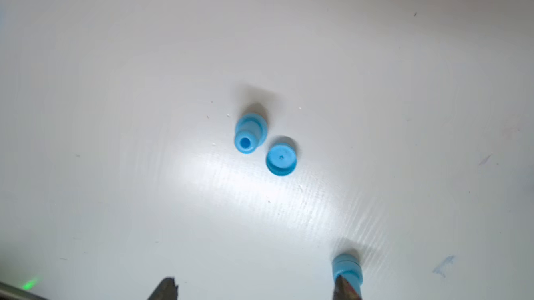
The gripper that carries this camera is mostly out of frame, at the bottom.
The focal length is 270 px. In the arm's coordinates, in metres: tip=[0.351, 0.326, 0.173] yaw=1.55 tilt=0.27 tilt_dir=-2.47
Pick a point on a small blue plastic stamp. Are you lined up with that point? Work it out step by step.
Small blue plastic stamp: pixel (252, 124)
Spot straight below the gripper: (284, 162)
Error right in the picture ≈ -0.025 m
Error up in the picture ≈ 0.032 m
Picture right, in the arm's axes = (cos(yaw), sin(yaw)) = (cos(1.55), sin(1.55)) = (0.021, 1.000)
Picture up, in the arm's axes = (-sin(yaw), cos(yaw)) = (-1.000, 0.021)
Move = error right × picture right + error up × picture up = -0.025 × (0.021, 1.000) + 0.032 × (-1.000, 0.021) = (-0.033, -0.024) m
New position = tip + move = (0.351, 0.326) + (-0.033, -0.024) = (0.318, 0.302) m
Length of the move = √((-0.033)² + (-0.024)²) = 0.041 m
Lined up (within 0.02 m)? 0.041 ≥ 0.02, so no
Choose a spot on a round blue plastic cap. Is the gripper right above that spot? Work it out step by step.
Round blue plastic cap: pixel (281, 156)
Spot straight below the gripper: (284, 162)
Error right in the picture ≈ -0.002 m
Error up in the picture ≈ 0.005 m
Picture right, in the arm's axes = (cos(yaw), sin(yaw)) = (cos(1.55), sin(1.55)) = (0.021, 1.000)
Picture up, in the arm's axes = (-sin(yaw), cos(yaw)) = (-1.000, 0.021)
Move = error right × picture right + error up × picture up = -0.002 × (0.021, 1.000) + 0.005 × (-1.000, 0.021) = (-0.005, -0.002) m
New position = tip + move = (0.351, 0.326) + (-0.005, -0.002) = (0.346, 0.324) m
Length of the move = √((-0.005)² + (-0.002)²) = 0.005 m
Lined up (within 0.02 m)? 0.005 < 0.02, so yes
